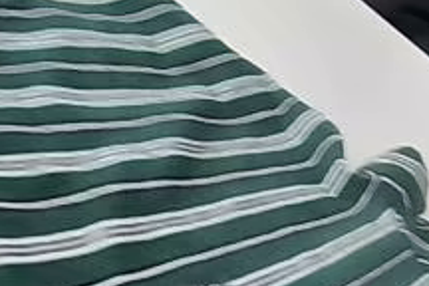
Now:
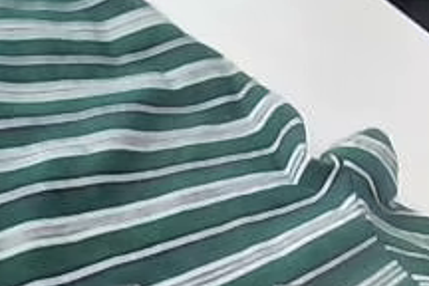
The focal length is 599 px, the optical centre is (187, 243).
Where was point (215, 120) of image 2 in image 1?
[258, 133]
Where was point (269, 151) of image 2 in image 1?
[309, 165]
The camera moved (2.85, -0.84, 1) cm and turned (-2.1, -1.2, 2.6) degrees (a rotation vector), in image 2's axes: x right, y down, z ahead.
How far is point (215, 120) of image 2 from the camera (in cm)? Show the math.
In image 1: (258, 133)
Lens distortion: small
Corrected for the turn = (258, 133) rotated by (2.1, 1.2, -2.6) degrees = (266, 106)
Shift in x = 266 - 215 = 51 px
Pixels from centre = 266 - 187 = 79 px
Depth = (focal length * move right - pixels from centre * move ahead) / shift = (599 * 2.85 - 79 * 1) / 51 = (1707.15 - 79) / 51 = 1628.15 / 51 = 31.9 cm
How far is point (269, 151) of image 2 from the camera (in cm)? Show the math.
In image 1: (309, 165)
Lens distortion: small
Corrected for the turn = (309, 165) rotated by (2.1, 1.2, -2.6) degrees = (319, 136)
Shift in x = 319 - 269 = 50 px
Pixels from centre = 319 - 187 = 132 px
Depth = (focal length * move right - pixels from centre * move ahead) / shift = (599 * 2.85 - 132 * 1) / 50 = (1707.15 - 132) / 50 = 1575.15 / 50 = 31.5 cm
